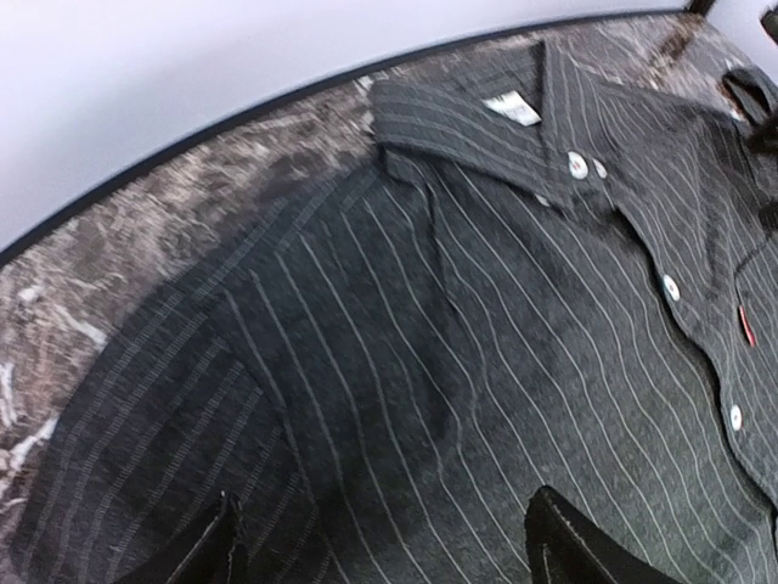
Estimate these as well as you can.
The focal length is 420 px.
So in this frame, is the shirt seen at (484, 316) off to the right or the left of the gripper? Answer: right
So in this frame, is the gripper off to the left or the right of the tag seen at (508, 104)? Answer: left
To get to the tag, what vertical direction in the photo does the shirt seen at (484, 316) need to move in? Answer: up
